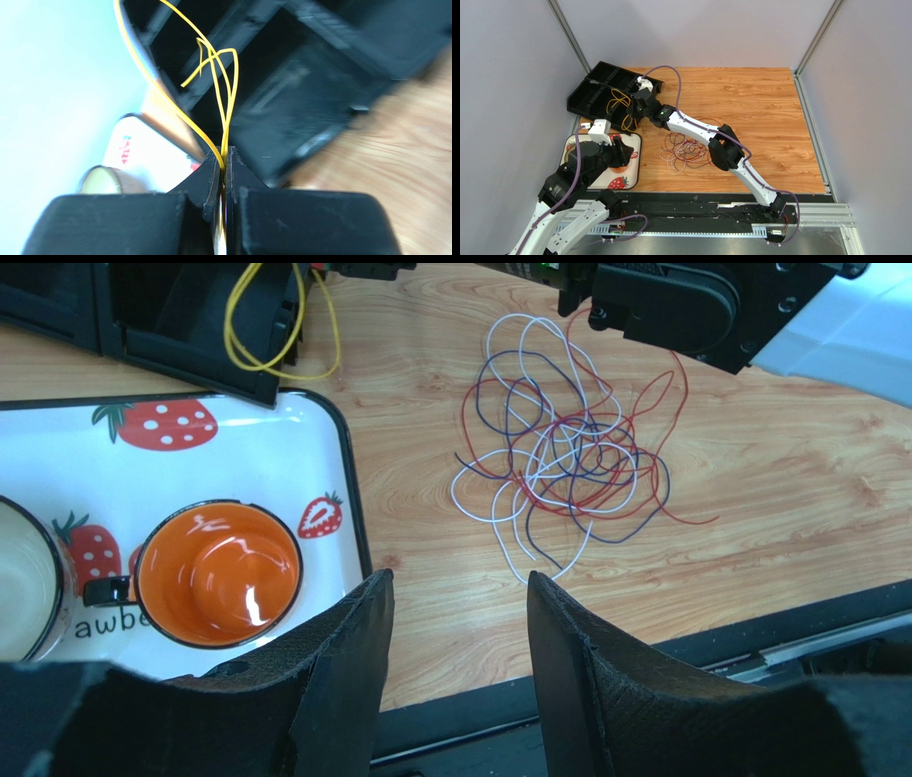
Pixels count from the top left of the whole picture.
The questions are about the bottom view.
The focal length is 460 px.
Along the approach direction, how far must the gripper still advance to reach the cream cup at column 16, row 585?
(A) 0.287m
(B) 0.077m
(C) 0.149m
B
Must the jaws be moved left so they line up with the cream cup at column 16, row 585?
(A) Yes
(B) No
A
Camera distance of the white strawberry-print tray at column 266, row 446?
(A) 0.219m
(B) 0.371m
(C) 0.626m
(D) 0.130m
B
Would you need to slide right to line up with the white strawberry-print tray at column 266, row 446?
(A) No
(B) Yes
A
